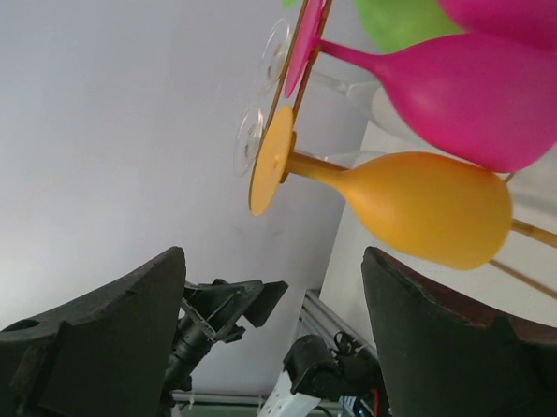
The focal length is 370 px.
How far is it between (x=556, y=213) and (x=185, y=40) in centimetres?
69.7

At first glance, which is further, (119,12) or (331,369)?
(119,12)

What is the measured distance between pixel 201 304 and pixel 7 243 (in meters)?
0.506

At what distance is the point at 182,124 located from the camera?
0.767m

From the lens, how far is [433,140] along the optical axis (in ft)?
0.815

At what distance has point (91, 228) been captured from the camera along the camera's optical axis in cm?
74.6

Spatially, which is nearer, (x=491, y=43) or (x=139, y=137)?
(x=491, y=43)

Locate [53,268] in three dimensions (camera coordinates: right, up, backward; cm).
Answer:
(-45.8, -12.3, -73.7)

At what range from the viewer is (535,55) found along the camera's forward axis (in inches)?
8.81

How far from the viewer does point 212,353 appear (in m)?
0.874

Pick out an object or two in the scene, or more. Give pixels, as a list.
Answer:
- orange wine glass (424, 206)

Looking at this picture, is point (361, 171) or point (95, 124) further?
point (95, 124)

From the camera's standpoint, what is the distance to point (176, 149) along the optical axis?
0.771 m

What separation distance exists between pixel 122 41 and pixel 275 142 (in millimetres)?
615

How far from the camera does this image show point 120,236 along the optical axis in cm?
76.4

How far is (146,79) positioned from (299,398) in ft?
2.135

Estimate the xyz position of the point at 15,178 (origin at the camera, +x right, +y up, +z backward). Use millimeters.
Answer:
(-505, 58, -694)

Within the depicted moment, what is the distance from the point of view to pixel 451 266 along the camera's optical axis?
0.271 m
